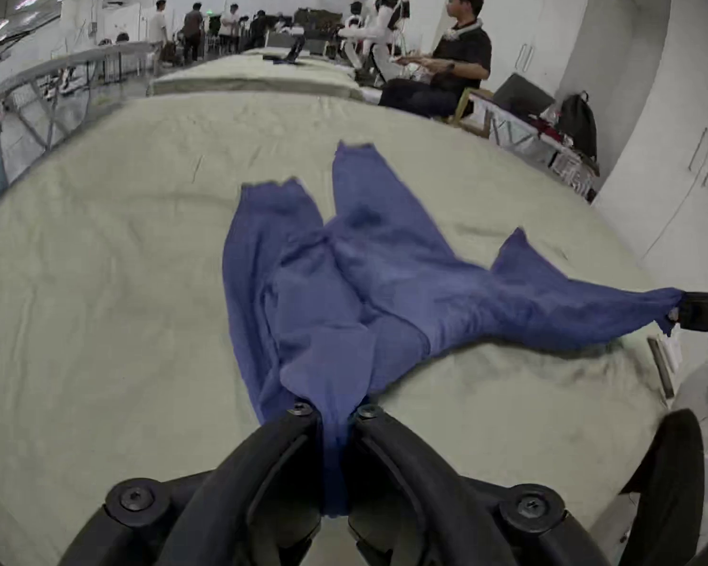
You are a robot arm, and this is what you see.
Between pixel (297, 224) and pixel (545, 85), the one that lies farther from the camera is pixel (545, 85).
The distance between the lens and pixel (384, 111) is seventy-nine centimetres.
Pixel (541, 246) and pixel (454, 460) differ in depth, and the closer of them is pixel (454, 460).
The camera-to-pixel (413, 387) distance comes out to twenty centimetres.
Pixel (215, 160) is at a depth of thirty-five centimetres.
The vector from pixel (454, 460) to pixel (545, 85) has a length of two hundred thirty-four centimetres.
